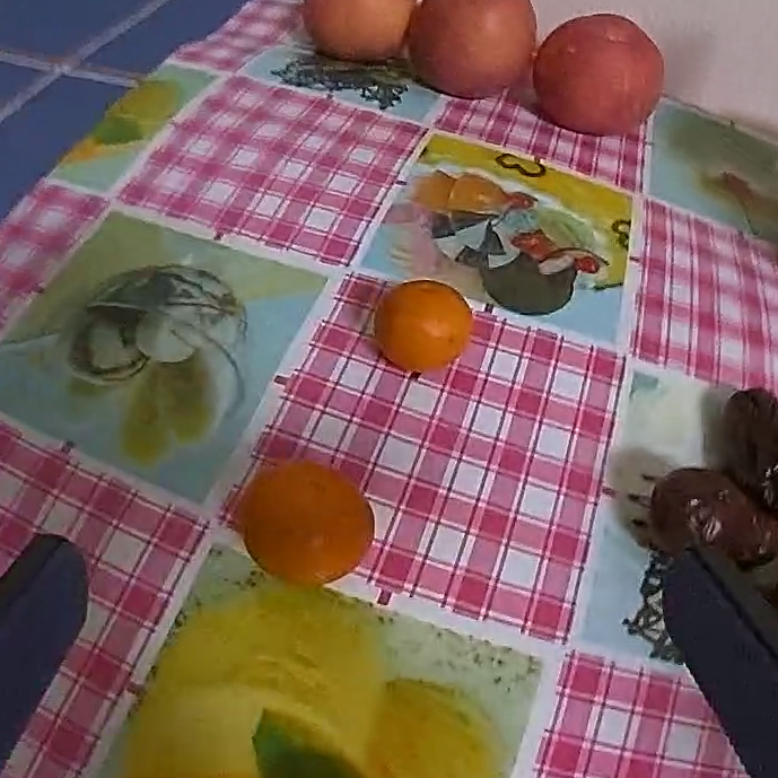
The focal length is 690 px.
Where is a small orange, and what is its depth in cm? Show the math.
Position in the image: (305, 519)
Opposite edges: (271, 463), (338, 579)
Apparent span = √((338 - 271)² + (579 - 463)²) = 134 px
True span ≈ 4.0 cm
Distance = focal length · true span / apparent span = 690 · 4.0 / 134 = 20.6 cm
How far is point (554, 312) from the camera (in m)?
0.286
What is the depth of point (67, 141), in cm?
34.5
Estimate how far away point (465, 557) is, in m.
0.219
